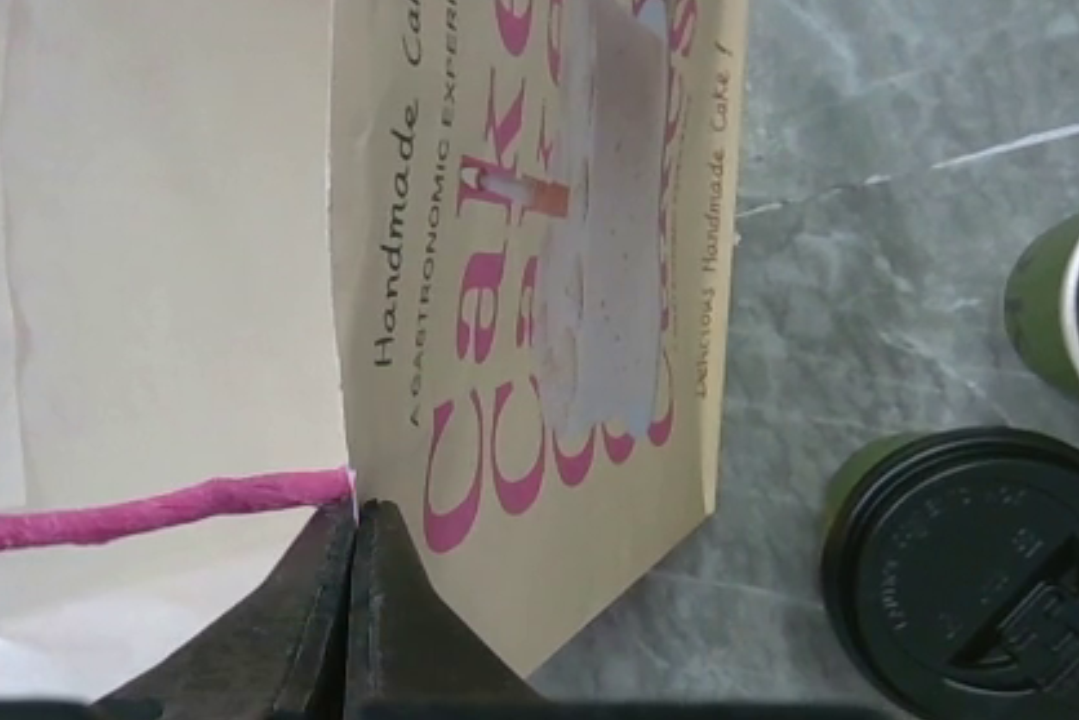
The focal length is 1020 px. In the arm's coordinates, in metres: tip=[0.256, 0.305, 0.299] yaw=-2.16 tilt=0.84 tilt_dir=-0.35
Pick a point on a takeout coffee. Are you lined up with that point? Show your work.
Takeout coffee: pixel (977, 584)
Going straight down, the gripper lands at: (564, 392)
Offset right in the picture: about 0.128 m
Offset up in the picture: about -0.044 m
Picture right, in the arm's axes = (cos(yaw), sin(yaw)) = (cos(-2.16), sin(-2.16)) = (-0.556, -0.831)
Picture up, in the arm's axes = (-sin(yaw), cos(yaw)) = (0.831, -0.556)
Move = offset right * picture right + offset up * picture up = 0.128 * (-0.556, -0.831) + (-0.044) * (0.831, -0.556) = (-0.108, -0.082) m
Target = tip + move = (0.256, 0.305) + (-0.108, -0.082) = (0.148, 0.223) m
Distance to move = sqrt((-0.108)^2 + (-0.082)^2) = 0.136 m
Lined up (within 0.02 m)? 0.136 >= 0.02, so no
